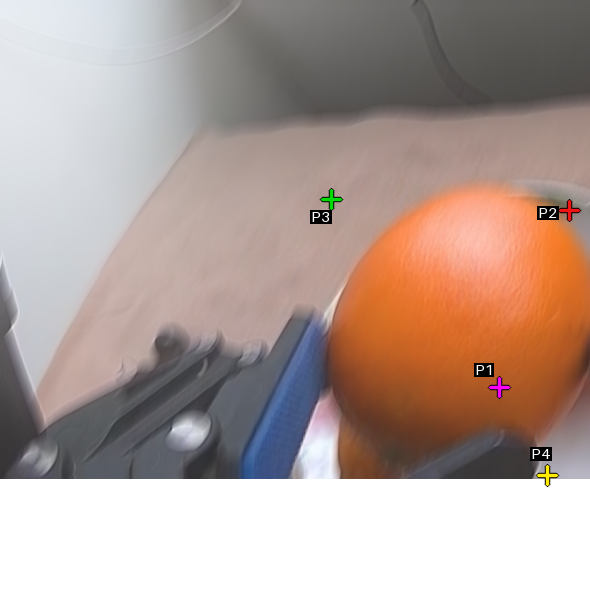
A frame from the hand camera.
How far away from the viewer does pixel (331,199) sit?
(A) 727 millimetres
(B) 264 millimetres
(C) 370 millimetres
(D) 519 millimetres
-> C
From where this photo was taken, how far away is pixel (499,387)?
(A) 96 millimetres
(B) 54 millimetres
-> A
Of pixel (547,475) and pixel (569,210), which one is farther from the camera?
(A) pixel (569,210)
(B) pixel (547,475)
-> A
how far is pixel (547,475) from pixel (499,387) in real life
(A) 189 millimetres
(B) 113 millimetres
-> B
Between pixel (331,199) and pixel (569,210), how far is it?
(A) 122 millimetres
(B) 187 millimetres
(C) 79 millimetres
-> B
